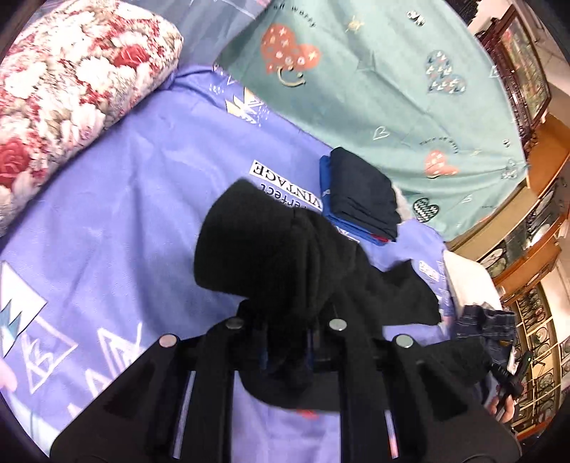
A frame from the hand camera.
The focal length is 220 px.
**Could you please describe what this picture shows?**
A gripper holds a bunched-up piece of black fabric above a bed with a printed purple-blue sheet, with folded dark cloth, a floral item and a light green printed fabric nearby.

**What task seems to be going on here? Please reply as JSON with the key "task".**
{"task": "handling and possibly folding black clothing on a bed"}

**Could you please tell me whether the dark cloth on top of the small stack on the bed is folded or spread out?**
It is folded.

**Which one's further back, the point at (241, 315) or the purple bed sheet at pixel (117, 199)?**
The purple bed sheet at pixel (117, 199).

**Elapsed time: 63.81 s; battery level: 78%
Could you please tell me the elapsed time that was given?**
The elapsed time is 63.81 s.

